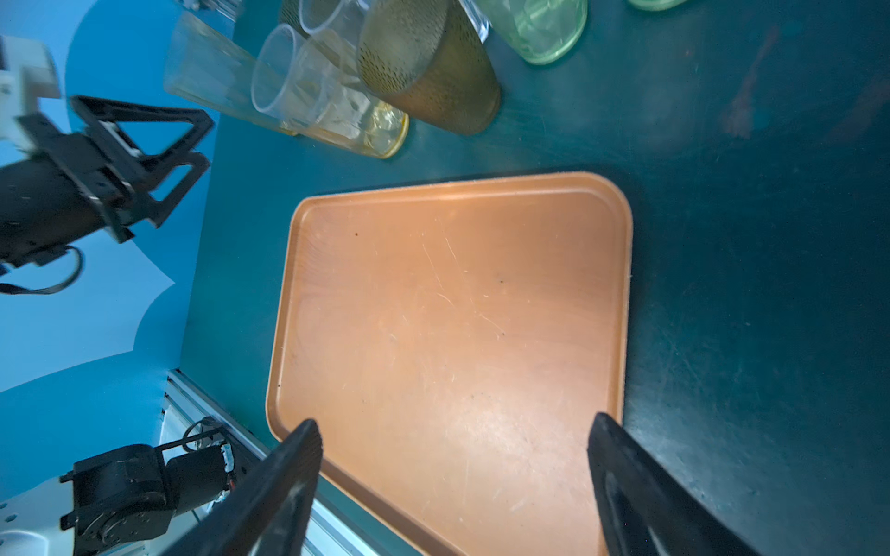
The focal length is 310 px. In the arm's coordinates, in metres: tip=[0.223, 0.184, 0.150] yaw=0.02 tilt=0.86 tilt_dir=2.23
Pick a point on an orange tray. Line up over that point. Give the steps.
Orange tray: pixel (452, 331)
Going straight down, the gripper lands at: (563, 371)
Offset right in the image ~ -0.086 m
Offset up in the image ~ 0.024 m
Image right, in the arm's axes = (cos(yaw), sin(yaw)) = (cos(0.02), sin(0.02)) = (1.000, 0.020)
Image up, in the arm's axes = (-sin(yaw), cos(yaw)) = (-0.020, 1.000)
Move = offset right * image right + offset up * image up = -0.086 * (1.000, 0.020) + 0.024 * (-0.020, 1.000) = (-0.086, 0.022) m
Target = tip + move = (0.223, 0.184) + (-0.086, 0.022) = (0.137, 0.206) m
Length of the move = sqrt((-0.086)**2 + 0.022**2) = 0.089 m
Lined up before moving (within 0.02 m)? 0.089 >= 0.02, so no
